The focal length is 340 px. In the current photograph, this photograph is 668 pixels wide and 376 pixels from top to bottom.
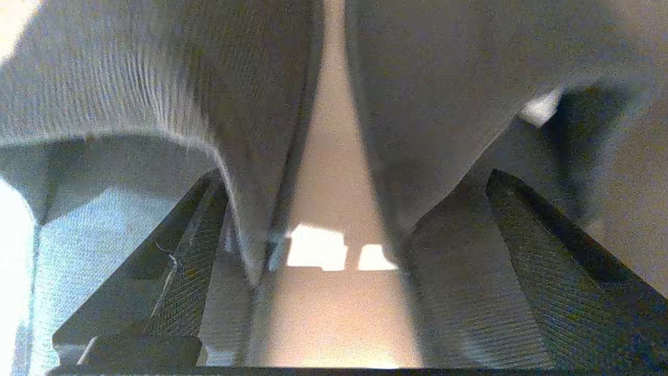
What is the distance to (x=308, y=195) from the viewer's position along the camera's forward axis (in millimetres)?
141

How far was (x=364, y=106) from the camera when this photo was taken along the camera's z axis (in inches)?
5.75

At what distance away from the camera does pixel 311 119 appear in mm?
144

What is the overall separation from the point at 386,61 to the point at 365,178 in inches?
2.00

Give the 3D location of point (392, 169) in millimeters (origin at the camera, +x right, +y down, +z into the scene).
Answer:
(24, -8, 141)

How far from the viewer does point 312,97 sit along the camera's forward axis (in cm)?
14.5

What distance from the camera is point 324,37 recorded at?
145 mm

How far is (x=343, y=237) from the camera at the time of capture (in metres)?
0.14

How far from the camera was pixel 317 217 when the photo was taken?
141 millimetres

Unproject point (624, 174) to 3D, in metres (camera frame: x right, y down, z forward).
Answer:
(0.134, -0.007, 0.152)

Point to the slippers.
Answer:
(157, 94)

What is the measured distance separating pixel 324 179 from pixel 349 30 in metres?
0.07

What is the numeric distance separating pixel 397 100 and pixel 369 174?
0.03m

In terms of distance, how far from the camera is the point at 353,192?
0.14 meters
